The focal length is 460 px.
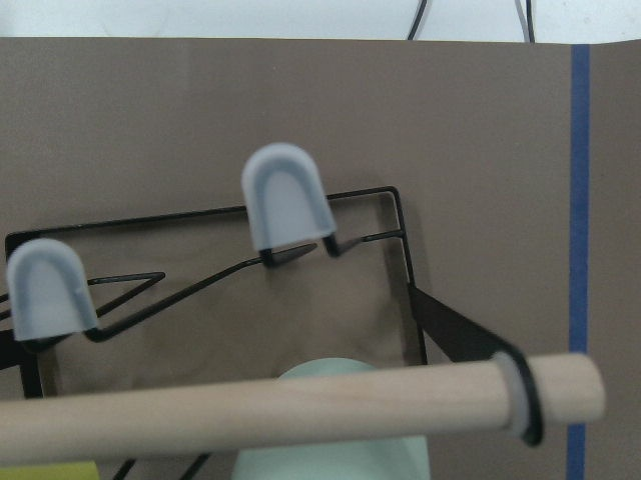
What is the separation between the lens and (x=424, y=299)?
21.4cm

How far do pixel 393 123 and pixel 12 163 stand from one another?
23.5 centimetres

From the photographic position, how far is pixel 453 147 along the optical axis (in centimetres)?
27.5

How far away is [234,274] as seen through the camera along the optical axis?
0.278 meters

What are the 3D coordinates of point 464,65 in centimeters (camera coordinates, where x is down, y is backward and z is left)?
(-10.5, -27.6, -8.5)

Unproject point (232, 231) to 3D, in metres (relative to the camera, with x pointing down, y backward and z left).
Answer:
(-0.006, -0.280, 0.053)

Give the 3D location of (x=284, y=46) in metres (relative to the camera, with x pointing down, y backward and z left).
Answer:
(-0.119, -0.282, 0.022)

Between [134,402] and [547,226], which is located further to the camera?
[547,226]

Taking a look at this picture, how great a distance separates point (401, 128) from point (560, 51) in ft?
0.340

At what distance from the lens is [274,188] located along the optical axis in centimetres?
11.7

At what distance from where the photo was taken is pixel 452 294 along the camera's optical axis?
27.3cm

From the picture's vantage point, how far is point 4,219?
11.27 inches

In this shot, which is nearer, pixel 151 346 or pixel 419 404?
pixel 419 404

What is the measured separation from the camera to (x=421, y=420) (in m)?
0.093

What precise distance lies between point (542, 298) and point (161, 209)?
0.232m

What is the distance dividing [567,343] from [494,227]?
0.079 meters

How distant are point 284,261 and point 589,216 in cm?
17.9

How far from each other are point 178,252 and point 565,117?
0.796ft

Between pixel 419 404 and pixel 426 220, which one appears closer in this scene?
pixel 419 404

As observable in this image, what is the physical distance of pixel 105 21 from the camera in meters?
0.387

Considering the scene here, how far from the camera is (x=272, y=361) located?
0.275 meters
